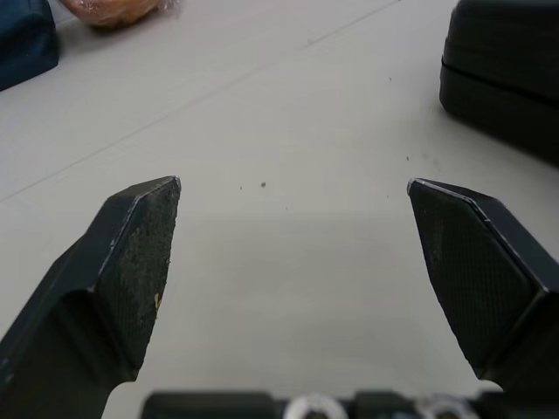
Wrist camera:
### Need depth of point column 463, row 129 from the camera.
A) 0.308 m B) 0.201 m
B) 0.201 m

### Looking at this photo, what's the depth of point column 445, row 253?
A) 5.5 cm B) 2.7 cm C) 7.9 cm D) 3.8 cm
C) 7.9 cm

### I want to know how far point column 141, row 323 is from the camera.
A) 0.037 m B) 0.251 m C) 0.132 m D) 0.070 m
D) 0.070 m

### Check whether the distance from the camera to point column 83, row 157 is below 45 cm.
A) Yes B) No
A) Yes

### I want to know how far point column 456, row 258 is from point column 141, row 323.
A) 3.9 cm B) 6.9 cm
B) 6.9 cm

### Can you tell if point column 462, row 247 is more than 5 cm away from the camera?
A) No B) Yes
B) Yes

